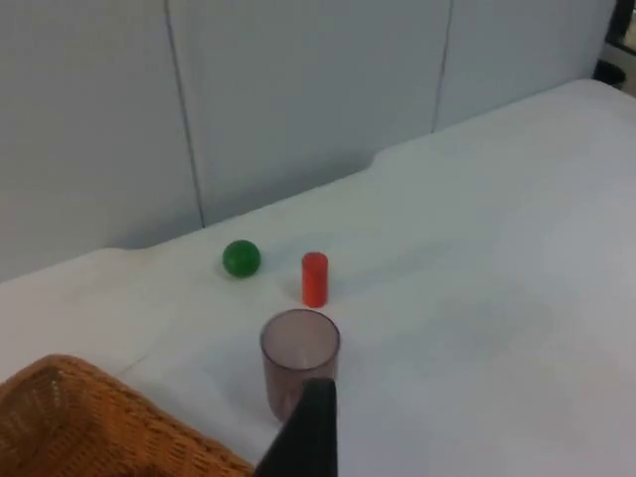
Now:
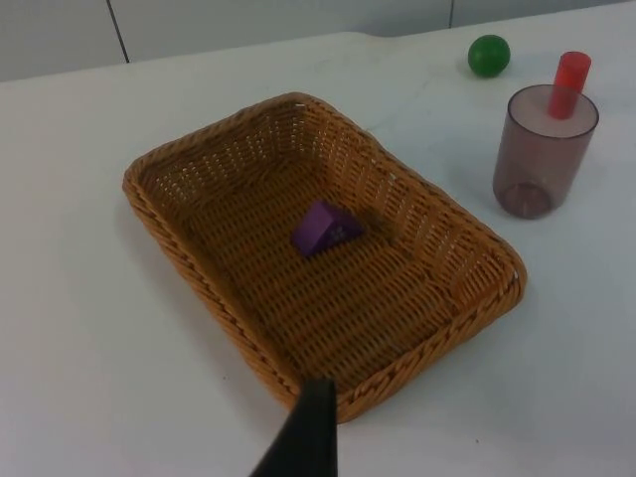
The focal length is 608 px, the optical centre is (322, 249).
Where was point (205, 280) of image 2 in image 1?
out of view
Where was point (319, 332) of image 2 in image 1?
out of view
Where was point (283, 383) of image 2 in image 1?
out of view
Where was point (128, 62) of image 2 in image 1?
out of view
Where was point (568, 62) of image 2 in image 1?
[309, 264]
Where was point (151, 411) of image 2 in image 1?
out of view
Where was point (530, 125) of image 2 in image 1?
[284, 357]
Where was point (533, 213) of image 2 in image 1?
hidden
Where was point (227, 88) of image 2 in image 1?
out of view
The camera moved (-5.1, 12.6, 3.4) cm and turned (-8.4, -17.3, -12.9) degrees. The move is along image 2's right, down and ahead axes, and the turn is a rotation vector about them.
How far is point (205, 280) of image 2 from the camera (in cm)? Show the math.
Same point in image 1: out of view, so can't triangulate
Depth by eye ~ 44.5 cm
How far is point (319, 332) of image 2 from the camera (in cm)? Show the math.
Same point in image 1: out of view, so can't triangulate
Depth by eye ~ 47.3 cm
